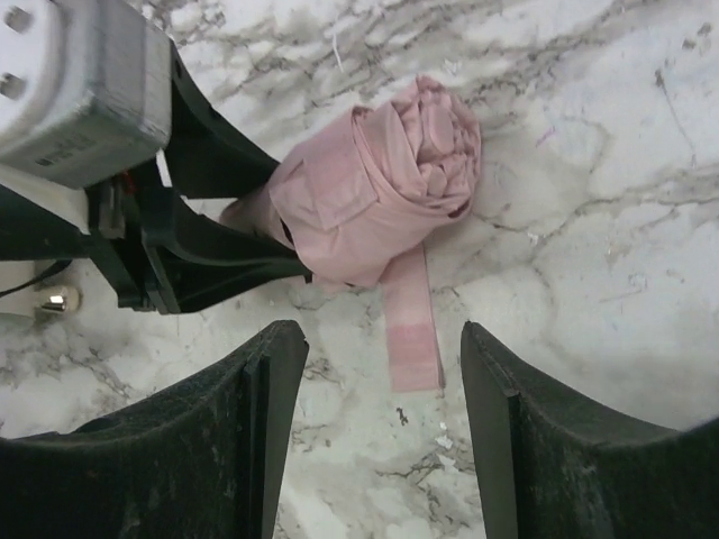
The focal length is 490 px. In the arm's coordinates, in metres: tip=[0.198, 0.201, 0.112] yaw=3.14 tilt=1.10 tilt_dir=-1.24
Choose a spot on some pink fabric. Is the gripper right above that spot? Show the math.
Pink fabric: pixel (371, 184)
Spot straight below the gripper: (497, 333)
Error right in the picture ≈ -0.027 m
Error up in the picture ≈ 0.061 m
Picture right, in the arm's axes = (cos(yaw), sin(yaw)) = (cos(3.14), sin(3.14)) = (-1.000, 0.002)
Picture up, in the arm's axes = (-sin(yaw), cos(yaw)) = (-0.002, -1.000)
Move = error right · picture right + error up · picture up = -0.027 · (-1.000, 0.002) + 0.061 · (-0.002, -1.000) = (0.027, -0.061) m
Target = tip + move = (0.198, 0.201) + (0.027, -0.061) = (0.225, 0.140) m
Length of the move = √(0.027² + (-0.061)²) = 0.067 m
Lined up (within 0.02 m)? 0.067 ≥ 0.02, so no
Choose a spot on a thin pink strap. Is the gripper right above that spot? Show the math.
Thin pink strap: pixel (411, 343)
Spot straight below the gripper: (497, 333)
Error right in the picture ≈ -0.047 m
Error up in the picture ≈ -0.004 m
Picture right, in the arm's axes = (cos(yaw), sin(yaw)) = (cos(3.14), sin(3.14)) = (-1.000, 0.002)
Picture up, in the arm's axes = (-sin(yaw), cos(yaw)) = (-0.002, -1.000)
Move = error right · picture right + error up · picture up = -0.047 · (-1.000, 0.002) + (-0.004) · (-0.002, -1.000) = (0.047, 0.004) m
Target = tip + move = (0.198, 0.201) + (0.047, 0.004) = (0.245, 0.205) m
Length of the move = √(0.047² + 0.004²) = 0.047 m
Lined up (within 0.02 m)? 0.047 ≥ 0.02, so no
